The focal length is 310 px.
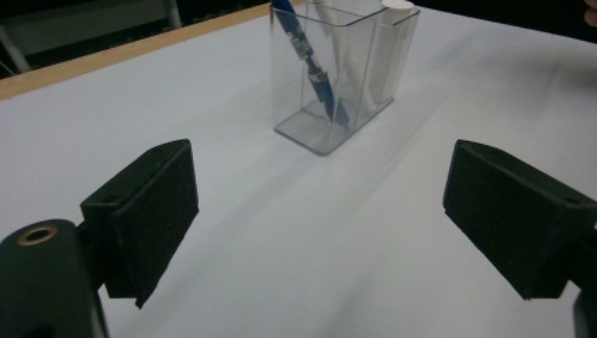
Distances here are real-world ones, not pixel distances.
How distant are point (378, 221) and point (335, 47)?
0.382 feet

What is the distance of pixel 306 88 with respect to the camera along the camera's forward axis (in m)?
0.222

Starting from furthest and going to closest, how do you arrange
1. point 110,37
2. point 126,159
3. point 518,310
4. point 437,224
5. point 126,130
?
point 110,37 > point 126,130 > point 126,159 > point 437,224 > point 518,310

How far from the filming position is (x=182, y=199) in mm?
88

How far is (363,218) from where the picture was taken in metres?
0.207

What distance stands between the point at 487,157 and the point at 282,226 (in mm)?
139

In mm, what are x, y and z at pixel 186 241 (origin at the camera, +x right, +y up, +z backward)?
(-70, -45, -191)

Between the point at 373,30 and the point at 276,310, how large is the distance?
7.38 inches

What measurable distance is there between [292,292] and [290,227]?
43mm

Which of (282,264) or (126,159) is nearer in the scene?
(282,264)

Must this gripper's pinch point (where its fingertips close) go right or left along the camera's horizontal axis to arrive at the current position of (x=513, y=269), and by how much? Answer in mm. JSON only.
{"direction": "right", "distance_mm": 43}

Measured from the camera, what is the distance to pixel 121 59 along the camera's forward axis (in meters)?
0.414

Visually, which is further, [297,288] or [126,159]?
[126,159]

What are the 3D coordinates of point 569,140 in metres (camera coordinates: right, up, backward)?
(0.250, 0.027, -0.279)

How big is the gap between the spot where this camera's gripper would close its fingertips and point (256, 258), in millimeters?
95

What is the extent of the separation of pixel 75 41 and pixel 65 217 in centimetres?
167.3

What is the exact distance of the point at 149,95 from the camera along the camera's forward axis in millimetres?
314

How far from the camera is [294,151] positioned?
25.7cm

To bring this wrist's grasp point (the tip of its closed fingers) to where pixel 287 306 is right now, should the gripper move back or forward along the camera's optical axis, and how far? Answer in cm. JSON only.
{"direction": "forward", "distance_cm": 5.2}

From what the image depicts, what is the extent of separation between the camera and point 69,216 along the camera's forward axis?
0.658ft

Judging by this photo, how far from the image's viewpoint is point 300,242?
19.2 cm

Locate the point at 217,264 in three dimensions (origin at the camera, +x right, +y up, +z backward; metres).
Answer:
(-0.048, -0.056, -0.180)

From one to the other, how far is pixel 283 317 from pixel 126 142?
0.197 metres

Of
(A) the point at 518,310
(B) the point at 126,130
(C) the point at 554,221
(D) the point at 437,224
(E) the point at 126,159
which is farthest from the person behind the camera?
(B) the point at 126,130

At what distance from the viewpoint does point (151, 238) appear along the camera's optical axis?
73mm

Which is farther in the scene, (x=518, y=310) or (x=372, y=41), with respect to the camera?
(x=372, y=41)

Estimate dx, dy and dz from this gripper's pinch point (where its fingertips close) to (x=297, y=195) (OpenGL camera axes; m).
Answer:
(-0.010, -0.017, -0.110)
